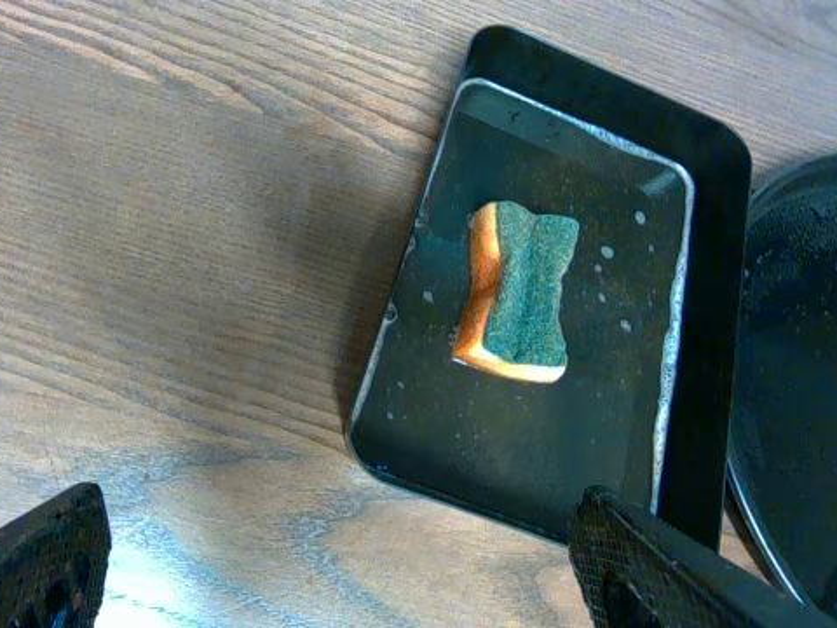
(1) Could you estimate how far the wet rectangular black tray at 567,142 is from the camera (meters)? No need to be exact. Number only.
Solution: 0.36
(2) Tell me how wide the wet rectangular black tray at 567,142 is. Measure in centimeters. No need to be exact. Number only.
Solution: 18
